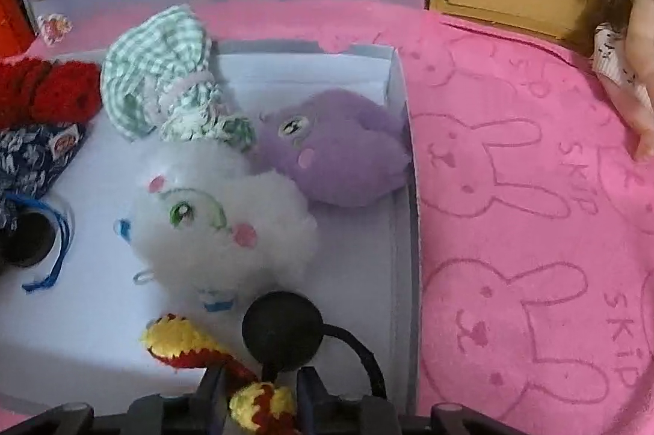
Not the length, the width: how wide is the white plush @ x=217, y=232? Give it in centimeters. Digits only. 5.5
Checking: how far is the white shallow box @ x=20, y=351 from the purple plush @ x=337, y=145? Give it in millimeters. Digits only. 181
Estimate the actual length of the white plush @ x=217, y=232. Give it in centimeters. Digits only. 7.9
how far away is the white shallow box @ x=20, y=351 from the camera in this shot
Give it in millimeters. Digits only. 197
